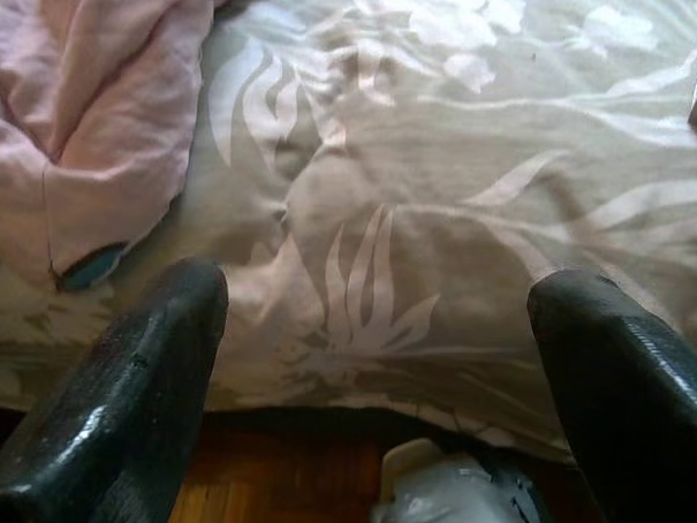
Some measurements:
- The sheet located at <433, 219> — depth, in cm? Answer in JSON.
- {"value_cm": 22.9}
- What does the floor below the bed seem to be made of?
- The floor seems to be made of wood.
- Distance from camera to the spot at pixel <415, 339> minus distance to the spot at pixel <1, 129>: what is it, in cm? Answer in JSON.
- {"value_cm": 5.6}
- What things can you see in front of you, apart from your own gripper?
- patterned bedding, pink fabric, wooden floor, pale grey object
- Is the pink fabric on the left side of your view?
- Yes, the pink fabric is on the left side.
